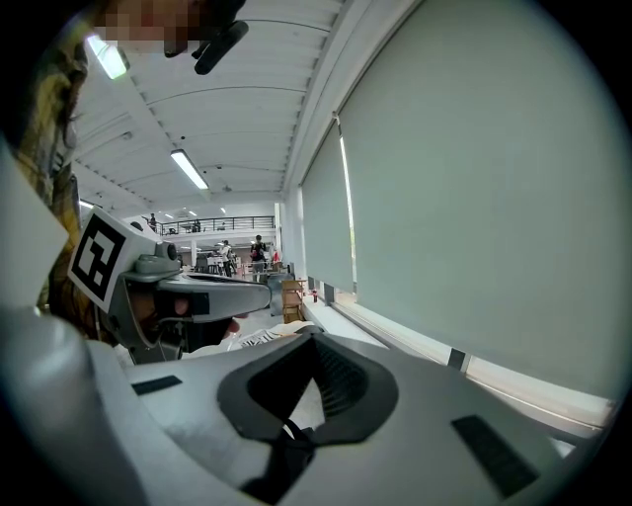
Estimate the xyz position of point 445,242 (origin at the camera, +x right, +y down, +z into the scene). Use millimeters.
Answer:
(531, -59, 501)

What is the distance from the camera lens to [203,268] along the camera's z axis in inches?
166.11

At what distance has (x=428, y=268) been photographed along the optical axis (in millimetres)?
589

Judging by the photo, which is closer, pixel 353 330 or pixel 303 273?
pixel 353 330

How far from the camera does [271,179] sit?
2928 millimetres

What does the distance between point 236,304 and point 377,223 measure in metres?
0.946

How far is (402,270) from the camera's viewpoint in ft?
2.423

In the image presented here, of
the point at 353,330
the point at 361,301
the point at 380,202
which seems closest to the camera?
the point at 380,202

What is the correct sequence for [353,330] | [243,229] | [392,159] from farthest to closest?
1. [243,229]
2. [353,330]
3. [392,159]

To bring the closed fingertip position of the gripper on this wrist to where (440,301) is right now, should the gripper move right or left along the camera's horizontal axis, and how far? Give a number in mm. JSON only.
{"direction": "right", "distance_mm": 545}

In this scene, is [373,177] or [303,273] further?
[303,273]

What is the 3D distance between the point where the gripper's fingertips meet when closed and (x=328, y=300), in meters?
1.966

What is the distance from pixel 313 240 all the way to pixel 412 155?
1.743m

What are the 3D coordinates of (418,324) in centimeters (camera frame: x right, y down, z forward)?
(51.0, 34.1, 63.0)

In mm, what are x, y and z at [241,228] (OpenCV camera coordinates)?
(-2786, -1041, 5134)

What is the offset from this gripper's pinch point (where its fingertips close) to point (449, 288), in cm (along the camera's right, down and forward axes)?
(55.3, 7.5, 38.0)

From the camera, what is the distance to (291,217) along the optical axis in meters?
2.850

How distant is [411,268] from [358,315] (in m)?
0.964

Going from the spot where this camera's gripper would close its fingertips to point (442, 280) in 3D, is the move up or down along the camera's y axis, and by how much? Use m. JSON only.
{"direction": "down", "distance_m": 0.045}

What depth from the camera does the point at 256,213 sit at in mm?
5259

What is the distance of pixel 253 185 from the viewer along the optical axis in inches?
119.26

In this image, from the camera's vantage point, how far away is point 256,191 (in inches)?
130.29

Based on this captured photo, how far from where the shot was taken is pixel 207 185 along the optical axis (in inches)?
86.85

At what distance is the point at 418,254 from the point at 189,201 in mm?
4500

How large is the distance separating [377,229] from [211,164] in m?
2.858

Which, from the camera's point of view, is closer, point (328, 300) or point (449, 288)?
point (449, 288)

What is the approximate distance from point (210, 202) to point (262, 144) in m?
2.127
